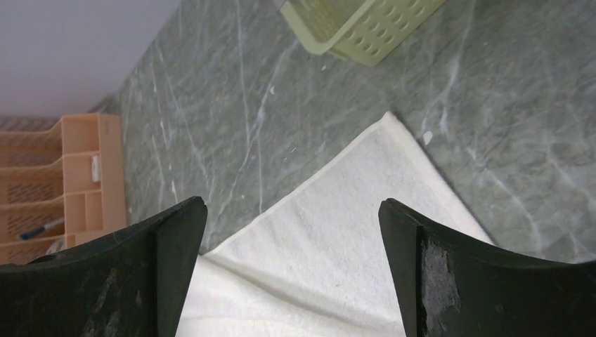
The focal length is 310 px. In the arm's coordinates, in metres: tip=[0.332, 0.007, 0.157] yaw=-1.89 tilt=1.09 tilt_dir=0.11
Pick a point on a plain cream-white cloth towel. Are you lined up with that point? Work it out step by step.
Plain cream-white cloth towel: at (292, 280)
Spot straight below the gripper: (405, 197)
Error right in the image ≈ -0.130 m
Error up in the image ≈ -0.094 m
Image right, in the arm's axes = (cos(yaw), sin(yaw)) = (cos(-1.89), sin(-1.89)) = (-0.314, -0.949)
Image up, in the arm's axes = (-sin(yaw), cos(yaw)) = (0.949, -0.314)
Move = error right × image right + error up × image up = -0.130 × (-0.314, -0.949) + (-0.094) × (0.949, -0.314) = (-0.048, 0.153) m
Target = tip + move = (0.332, 0.007) + (-0.048, 0.153) = (0.284, 0.160) m
Length of the move = √((-0.048)² + 0.153²) = 0.160 m
Lined up (within 0.02 m)? 0.160 ≥ 0.02, so no
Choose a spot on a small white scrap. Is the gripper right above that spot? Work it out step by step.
Small white scrap: at (427, 137)
Spot straight below the gripper: (405, 197)
Error right in the image ≈ 0.020 m
Error up in the image ≈ 0.051 m
Image right, in the arm's axes = (cos(yaw), sin(yaw)) = (cos(-1.89), sin(-1.89)) = (-0.314, -0.949)
Image up, in the arm's axes = (-sin(yaw), cos(yaw)) = (0.949, -0.314)
Move = error right × image right + error up × image up = 0.020 × (-0.314, -0.949) + 0.051 × (0.949, -0.314) = (0.042, -0.035) m
Target = tip + move = (0.332, 0.007) + (0.042, -0.035) = (0.374, -0.028) m
Length of the move = √(0.042² + (-0.035)²) = 0.055 m
Lined up (within 0.02 m)? 0.055 ≥ 0.02, so no
